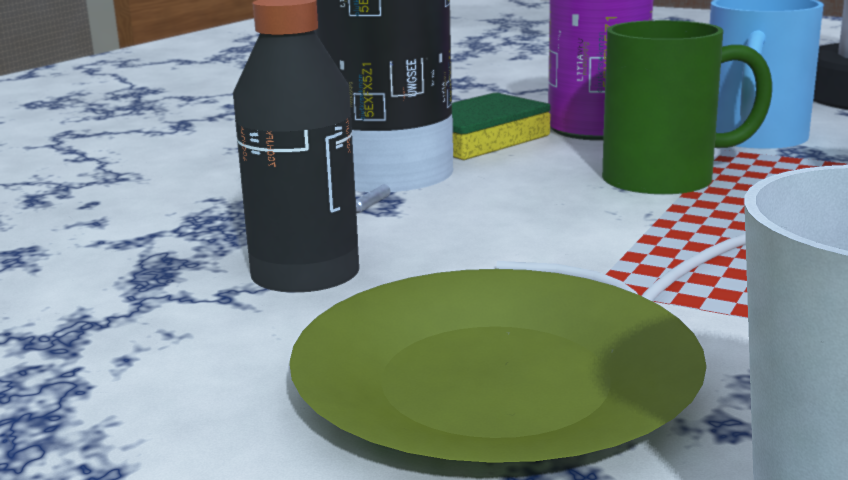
The additional distance from the camera to the sponge near x=496, y=123, beyond the bottle near x=295, y=154, is 0.238 metres.
Of the mug near x=670, y=104 and the plate near x=497, y=365, the shallower in depth is the plate.
The range from the camera to pixel x=836, y=386 is 0.261 metres.
